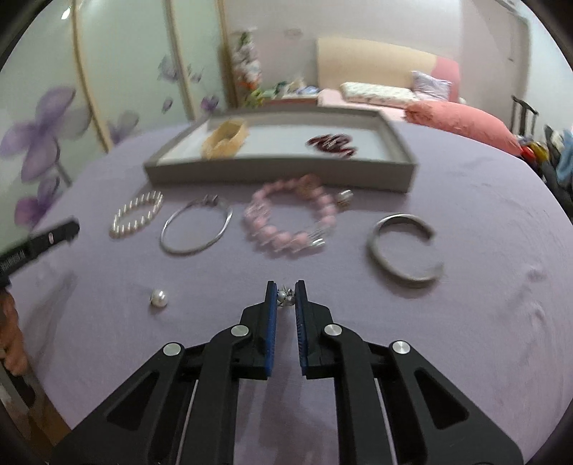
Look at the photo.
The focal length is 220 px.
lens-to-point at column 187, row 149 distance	323 millimetres
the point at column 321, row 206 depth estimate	192 millimetres
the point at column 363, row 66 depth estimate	1527 millimetres
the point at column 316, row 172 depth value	207 millimetres
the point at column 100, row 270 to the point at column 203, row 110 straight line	1729 millimetres
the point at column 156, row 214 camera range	216 millimetres
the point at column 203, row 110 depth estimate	1484 millimetres
